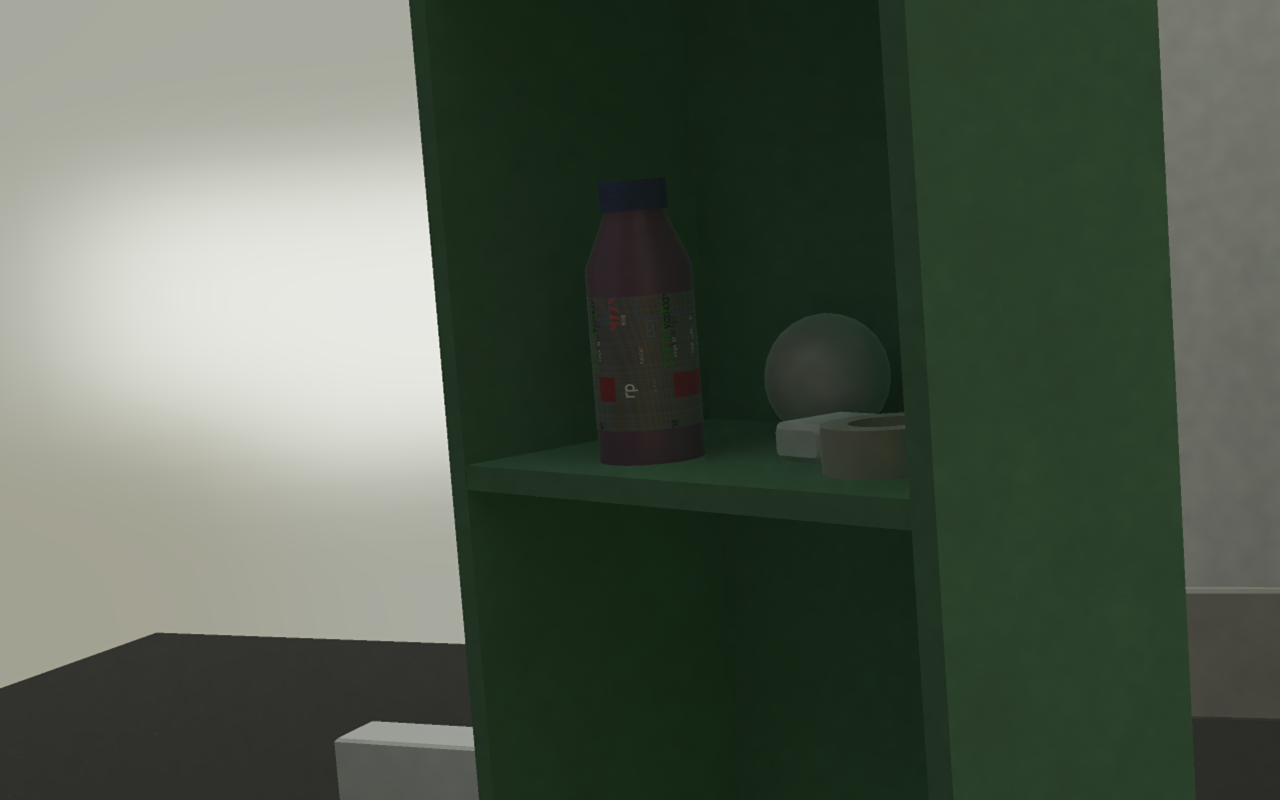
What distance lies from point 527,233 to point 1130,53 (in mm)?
288

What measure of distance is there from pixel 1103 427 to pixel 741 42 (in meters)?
0.293

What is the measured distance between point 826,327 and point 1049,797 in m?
0.228

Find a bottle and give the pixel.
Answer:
(643,331)

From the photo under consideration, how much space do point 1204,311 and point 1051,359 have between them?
15.311 feet

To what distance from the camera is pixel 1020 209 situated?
27.65 inches

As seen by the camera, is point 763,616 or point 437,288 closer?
point 437,288

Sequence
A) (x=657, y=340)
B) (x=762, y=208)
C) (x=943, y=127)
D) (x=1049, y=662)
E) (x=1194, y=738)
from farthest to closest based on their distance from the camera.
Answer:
(x=1194, y=738), (x=762, y=208), (x=657, y=340), (x=1049, y=662), (x=943, y=127)

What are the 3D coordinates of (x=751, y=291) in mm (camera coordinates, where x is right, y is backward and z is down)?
(55, -944, -54)

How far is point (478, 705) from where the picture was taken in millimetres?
882

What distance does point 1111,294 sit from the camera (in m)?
0.745

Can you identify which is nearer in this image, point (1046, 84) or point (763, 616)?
point (1046, 84)

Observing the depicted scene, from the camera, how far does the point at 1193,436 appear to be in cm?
527.0

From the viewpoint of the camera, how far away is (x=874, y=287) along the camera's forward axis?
2.908ft

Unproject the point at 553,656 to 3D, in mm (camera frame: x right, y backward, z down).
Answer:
(-41, -906, 122)

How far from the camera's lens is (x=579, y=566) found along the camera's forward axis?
36.07 inches

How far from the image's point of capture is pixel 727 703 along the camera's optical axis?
0.989 m

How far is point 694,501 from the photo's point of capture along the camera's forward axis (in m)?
0.761
